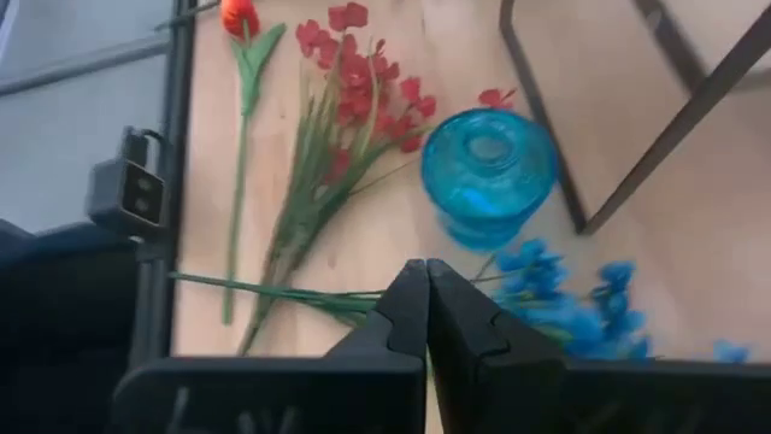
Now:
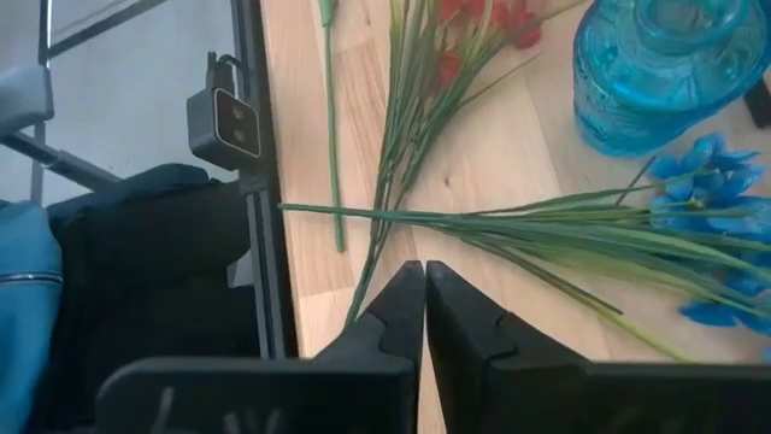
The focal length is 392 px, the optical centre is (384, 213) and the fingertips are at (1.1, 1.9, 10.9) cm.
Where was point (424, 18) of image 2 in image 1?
[326, 119]
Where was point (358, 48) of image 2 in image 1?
[270, 138]
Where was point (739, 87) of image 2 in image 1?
[536, 200]
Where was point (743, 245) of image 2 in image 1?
[556, 333]
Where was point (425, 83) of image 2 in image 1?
[320, 173]
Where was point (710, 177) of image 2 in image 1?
[540, 273]
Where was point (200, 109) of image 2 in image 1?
[106, 176]
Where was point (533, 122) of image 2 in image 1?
[409, 215]
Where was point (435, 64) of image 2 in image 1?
[329, 158]
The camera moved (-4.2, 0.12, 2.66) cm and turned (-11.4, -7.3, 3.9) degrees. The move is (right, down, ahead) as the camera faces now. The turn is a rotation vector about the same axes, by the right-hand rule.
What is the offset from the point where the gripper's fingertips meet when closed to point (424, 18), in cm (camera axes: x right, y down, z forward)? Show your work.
In image 1: (326, 119)
Lens distortion: small
With the camera's turn undone = (326, 119) rotated by (11.4, 7.3, -3.9) degrees = (365, 36)
Disparity in x = 365 - 424 = -59 px
Pixels from centre = 365 - 384 = -19 px
Depth = (focal length * move right - pixels from centre * move ahead) / disparity = (392 * (-4.2) - (-19) * 2.66) / (-59) = (-1646.4 - (-50.54)) / (-59) = -1595.86 / (-59) = 27.0 cm
Right of the camera = (x - centre x) * depth / focal length = (424 - 384) * 27.0 / 392 = 2.8 cm
Down from the camera = (y - centre y) * depth / focal length = (18 - 213) * 27.0 / 392 = -13.4 cm
Offset = (right, down, depth) - fingertips = (2.8, -13.4, 27.0) - (1.1, 1.9, 10.9) = (1.7, -15.3, 16.1) cm
If I closed now, would that point be between the fingertips? no
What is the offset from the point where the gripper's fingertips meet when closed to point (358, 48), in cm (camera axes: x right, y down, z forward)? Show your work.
In image 1: (270, 138)
Lens distortion: small
With the camera's turn undone = (270, 138) rotated by (11.4, 7.3, -3.9) degrees = (310, 63)
Disparity in x = 310 - 358 = -48 px
Pixels from centre = 310 - 384 = -74 px
Depth = (focal length * move right - pixels from centre * move ahead) / disparity = (392 * (-4.2) - (-74) * 2.66) / (-48) = (-1646.4 - (-196.84)) / (-48) = -1449.56 / (-48) = 30.2 cm
Right of the camera = (x - centre x) * depth / focal length = (358 - 384) * 30.2 / 392 = -2.0 cm
Down from the camera = (y - centre y) * depth / focal length = (48 - 213) * 30.2 / 392 = -12.7 cm
Offset = (right, down, depth) - fingertips = (-2.0, -12.7, 30.2) - (1.1, 1.9, 10.9) = (-3.1, -14.6, 19.3) cm
If I closed now, would that point be between the fingertips? no
